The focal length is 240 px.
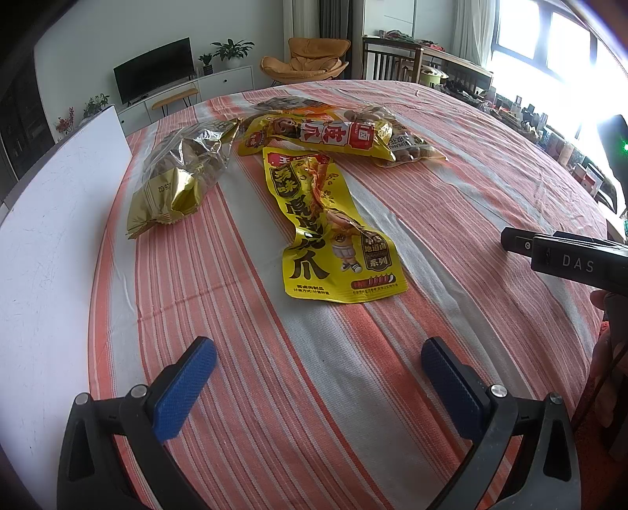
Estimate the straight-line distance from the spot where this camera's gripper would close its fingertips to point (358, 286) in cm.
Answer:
3.4

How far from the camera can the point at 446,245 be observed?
150mm

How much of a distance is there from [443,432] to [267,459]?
0.267 ft

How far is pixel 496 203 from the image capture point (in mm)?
184

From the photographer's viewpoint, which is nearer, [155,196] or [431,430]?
[431,430]

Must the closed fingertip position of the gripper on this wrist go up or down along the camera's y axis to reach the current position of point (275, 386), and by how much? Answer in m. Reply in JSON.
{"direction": "down", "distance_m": 0.019}

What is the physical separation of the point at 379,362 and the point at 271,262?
82 millimetres

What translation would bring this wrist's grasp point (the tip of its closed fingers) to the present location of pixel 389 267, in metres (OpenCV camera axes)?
(0.041, -0.036, 0.003)

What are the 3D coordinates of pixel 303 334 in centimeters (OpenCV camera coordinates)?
(-0.7, 3.2, 11.5)

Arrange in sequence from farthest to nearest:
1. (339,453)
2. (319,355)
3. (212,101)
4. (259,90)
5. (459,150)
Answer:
(259,90) > (212,101) > (459,150) > (319,355) > (339,453)

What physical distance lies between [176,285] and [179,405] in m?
0.084

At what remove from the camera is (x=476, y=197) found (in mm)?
187

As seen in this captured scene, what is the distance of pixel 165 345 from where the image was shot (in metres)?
0.108

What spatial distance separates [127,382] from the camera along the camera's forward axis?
93 millimetres

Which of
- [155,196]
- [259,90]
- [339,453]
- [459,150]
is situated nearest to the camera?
[339,453]

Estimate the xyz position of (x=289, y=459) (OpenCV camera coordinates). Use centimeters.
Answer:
(-1.2, 8.2, 7.9)

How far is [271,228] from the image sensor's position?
15.8cm

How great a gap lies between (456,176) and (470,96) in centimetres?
94.5

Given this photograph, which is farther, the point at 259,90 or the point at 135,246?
the point at 259,90

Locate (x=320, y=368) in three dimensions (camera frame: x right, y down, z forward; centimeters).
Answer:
(0.1, 4.6, 10.5)

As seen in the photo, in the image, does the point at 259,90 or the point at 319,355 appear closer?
the point at 319,355

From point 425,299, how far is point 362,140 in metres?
0.149

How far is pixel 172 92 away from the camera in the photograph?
5.306 ft

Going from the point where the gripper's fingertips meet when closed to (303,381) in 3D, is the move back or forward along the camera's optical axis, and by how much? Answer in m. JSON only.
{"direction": "back", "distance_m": 0.029}

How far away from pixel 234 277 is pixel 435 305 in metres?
0.116

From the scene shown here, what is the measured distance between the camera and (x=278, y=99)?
0.988 ft

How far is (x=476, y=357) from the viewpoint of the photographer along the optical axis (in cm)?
10.4
